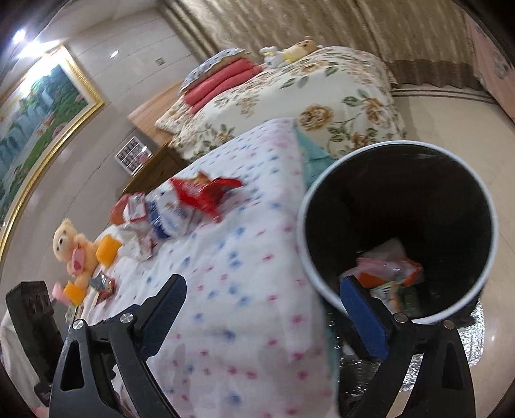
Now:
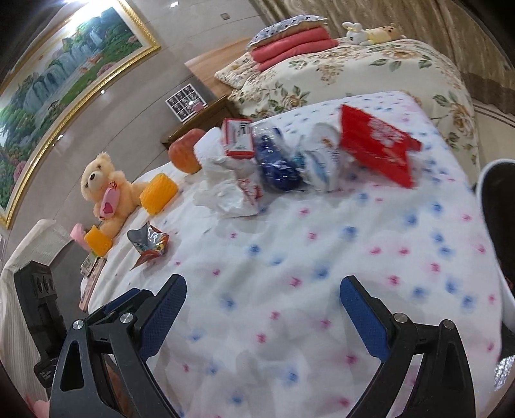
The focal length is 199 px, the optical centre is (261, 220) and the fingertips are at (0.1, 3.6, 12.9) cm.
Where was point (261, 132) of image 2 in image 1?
[151, 200]
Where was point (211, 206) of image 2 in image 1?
[129, 256]
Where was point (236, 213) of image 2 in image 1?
[141, 258]
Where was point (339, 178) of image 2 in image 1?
[189, 224]
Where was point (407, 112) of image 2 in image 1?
[259, 145]
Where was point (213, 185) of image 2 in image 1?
[127, 242]
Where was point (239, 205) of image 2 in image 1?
[139, 254]
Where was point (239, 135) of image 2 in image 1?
[137, 206]
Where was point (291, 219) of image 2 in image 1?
[165, 257]
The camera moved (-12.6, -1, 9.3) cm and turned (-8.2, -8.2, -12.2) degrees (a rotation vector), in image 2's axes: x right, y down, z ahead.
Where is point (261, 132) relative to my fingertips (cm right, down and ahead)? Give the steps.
Same point in image 1: (151, 200)
Lens distortion: too large to triangulate
Depth by eye: about 21.8 cm
Right of the camera: about 0.0 cm
Down from the camera: about -10.4 cm
Offset = (right, down, depth) - fingertips = (0.0, -10.4, 21.8) - (0.1, 3.6, 12.9) = (-0.1, -14.0, 8.9) cm
Between the fingers? no
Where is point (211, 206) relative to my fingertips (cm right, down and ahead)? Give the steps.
Same point in image 1: (129, 256)
Lens distortion: too large to triangulate
Depth by eye: about 21.0 cm
Right of the camera: about -5.4 cm
Down from the camera: about -1.6 cm
Offset = (right, down, depth) - fingertips = (-5.4, -1.6, 21.0) - (0.1, 3.6, 12.9) = (-5.5, -5.2, 8.1) cm
Between the fingers? no
